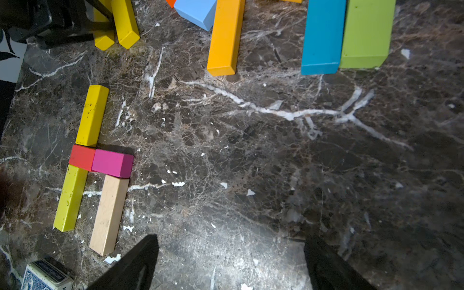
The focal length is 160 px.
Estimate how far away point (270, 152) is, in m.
0.16
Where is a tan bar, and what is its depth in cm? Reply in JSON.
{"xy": [109, 216], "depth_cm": 20.5}
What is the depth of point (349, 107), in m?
0.14
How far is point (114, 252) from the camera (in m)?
0.21
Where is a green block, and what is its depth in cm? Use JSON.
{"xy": [366, 32], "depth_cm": 12.8}
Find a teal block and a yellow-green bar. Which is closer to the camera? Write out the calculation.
Teal block: pixel (322, 37), depth ≈ 13.9 cm
Yellow-green bar: pixel (70, 198), depth ≈ 24.1 cm
Depths: 13.9 < 24.1
Closer to the camera: teal block
